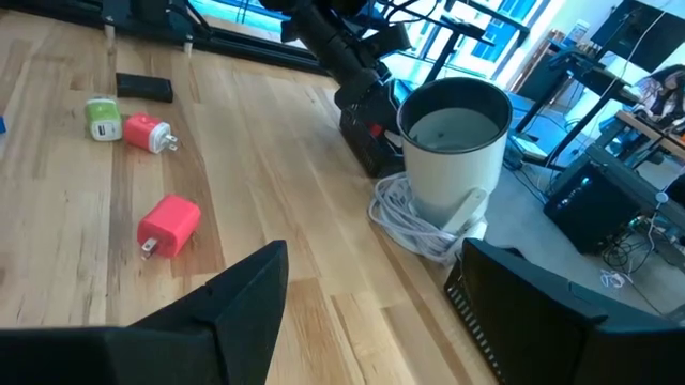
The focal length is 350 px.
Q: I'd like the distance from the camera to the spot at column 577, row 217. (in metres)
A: 2.53
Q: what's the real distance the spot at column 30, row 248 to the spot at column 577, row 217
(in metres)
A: 2.98
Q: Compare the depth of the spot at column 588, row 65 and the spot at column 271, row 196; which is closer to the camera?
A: spot at column 271, row 196
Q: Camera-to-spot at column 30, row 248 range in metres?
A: 0.25
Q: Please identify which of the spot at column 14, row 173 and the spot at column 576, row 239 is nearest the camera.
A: spot at column 14, row 173
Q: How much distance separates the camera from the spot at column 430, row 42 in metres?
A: 3.96
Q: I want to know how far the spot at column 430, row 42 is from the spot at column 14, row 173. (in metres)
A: 4.23
